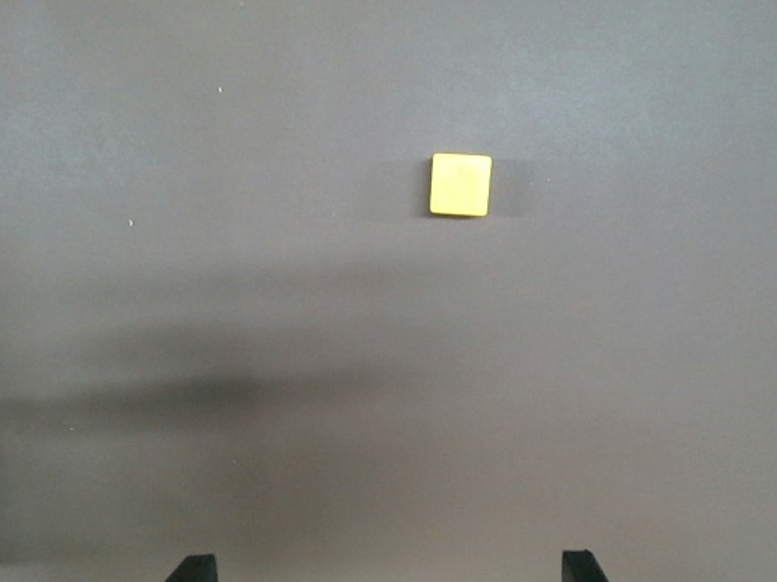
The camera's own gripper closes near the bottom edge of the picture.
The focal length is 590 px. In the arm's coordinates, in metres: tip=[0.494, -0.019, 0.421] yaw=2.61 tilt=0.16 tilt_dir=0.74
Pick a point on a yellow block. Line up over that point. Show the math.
Yellow block: pixel (460, 174)
Going straight down, the gripper lands at: (434, 291)
Offset right in the picture ~ 0.025 m
Offset up in the picture ~ 0.111 m
Picture right, in the arm's axes = (cos(yaw), sin(yaw)) = (cos(2.61), sin(2.61)) = (-0.862, 0.507)
Picture up, in the arm's axes = (-sin(yaw), cos(yaw)) = (-0.507, -0.862)
Move = offset right * picture right + offset up * picture up = 0.025 * (-0.862, 0.507) + 0.111 * (-0.507, -0.862) = (-0.078, -0.083) m
Target = tip + move = (0.494, -0.019) + (-0.078, -0.083) = (0.416, -0.102) m
Distance to move = sqrt((-0.078)**2 + (-0.083)**2) = 0.114 m
Lined up before moving (within 0.02 m)? 0.114 >= 0.02, so no
